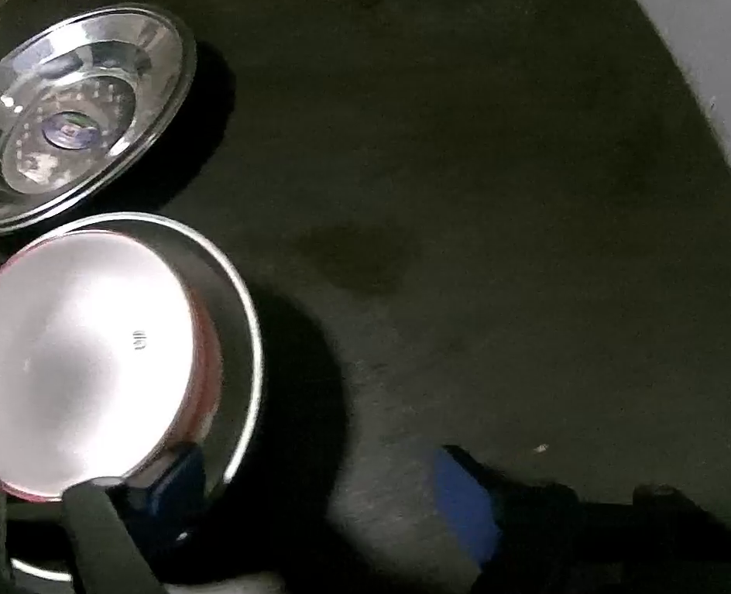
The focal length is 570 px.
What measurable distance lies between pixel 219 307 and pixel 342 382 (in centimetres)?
6.4

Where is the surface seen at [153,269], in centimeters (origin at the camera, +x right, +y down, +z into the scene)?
(-6.2, -0.8, 16.2)

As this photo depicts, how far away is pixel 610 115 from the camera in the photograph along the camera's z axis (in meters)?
0.260

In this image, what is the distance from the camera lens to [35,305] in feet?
0.565

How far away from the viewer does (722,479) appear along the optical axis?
18.2 centimetres

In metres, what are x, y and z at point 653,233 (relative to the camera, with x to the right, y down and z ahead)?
(0.127, -0.028, 0.229)

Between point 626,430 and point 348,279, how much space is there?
124 mm

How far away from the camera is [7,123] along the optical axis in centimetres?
28.7

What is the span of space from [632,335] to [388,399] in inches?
3.94

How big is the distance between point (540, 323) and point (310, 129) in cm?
14.1

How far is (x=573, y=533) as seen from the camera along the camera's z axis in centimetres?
7.6

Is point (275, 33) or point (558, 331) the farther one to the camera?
point (275, 33)

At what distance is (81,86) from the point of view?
0.293 meters

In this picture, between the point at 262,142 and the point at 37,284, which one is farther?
the point at 262,142

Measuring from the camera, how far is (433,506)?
7.48 inches

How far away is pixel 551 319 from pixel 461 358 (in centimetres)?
4.0

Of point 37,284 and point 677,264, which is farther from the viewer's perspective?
point 677,264

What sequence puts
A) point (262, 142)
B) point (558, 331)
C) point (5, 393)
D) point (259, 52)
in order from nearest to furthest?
point (5, 393) → point (558, 331) → point (262, 142) → point (259, 52)

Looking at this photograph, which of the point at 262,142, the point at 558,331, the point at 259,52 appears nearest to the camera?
the point at 558,331

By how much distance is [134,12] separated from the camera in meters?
0.287

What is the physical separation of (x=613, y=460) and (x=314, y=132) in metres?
0.196

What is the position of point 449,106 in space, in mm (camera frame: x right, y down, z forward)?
(42, -93, 269)

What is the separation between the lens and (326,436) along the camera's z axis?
0.669 feet
